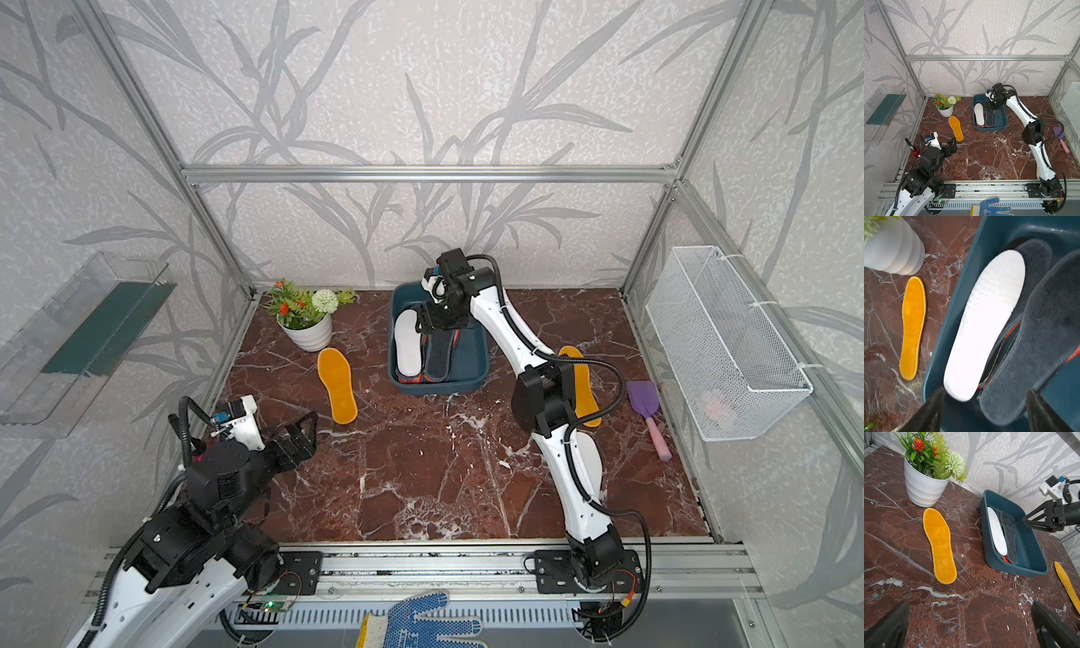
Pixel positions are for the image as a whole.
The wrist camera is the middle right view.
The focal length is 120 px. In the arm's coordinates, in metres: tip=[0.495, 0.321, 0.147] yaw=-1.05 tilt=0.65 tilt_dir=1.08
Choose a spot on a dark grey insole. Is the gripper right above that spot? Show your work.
Dark grey insole: pixel (1058, 328)
Spot straight below the gripper: (1007, 366)
Gap right in the picture: about 0.065 m
Gap up in the picture: about 0.051 m
Picture right, in the arm's axes = (cos(yaw), sin(yaw)) = (cos(-1.05), sin(-1.05)) = (0.498, -0.867)
Picture up, in the arm's axes = (-sin(yaw), cos(yaw)) = (0.867, 0.498)
Move = gap right * picture right + gap up * picture up = 0.065 * (0.498, -0.867) + 0.051 * (0.867, 0.498) = (0.077, -0.031) m
New position = tip + move = (0.495, 0.321) + (0.077, -0.031) = (0.572, 0.290) m
Length of the move = sqrt(0.077^2 + (-0.031)^2) = 0.083 m
Lined up (within 0.02 m)? 0.083 >= 0.02, so no
